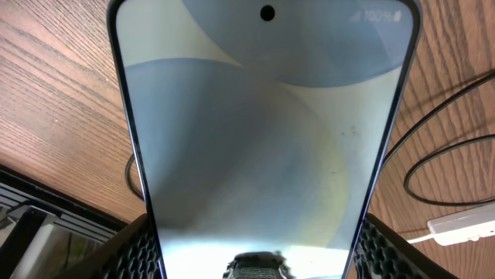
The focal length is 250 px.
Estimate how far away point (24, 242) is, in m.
0.307
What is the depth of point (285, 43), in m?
0.060
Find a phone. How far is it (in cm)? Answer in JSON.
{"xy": [261, 80], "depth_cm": 6.4}
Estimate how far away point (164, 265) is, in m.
0.097
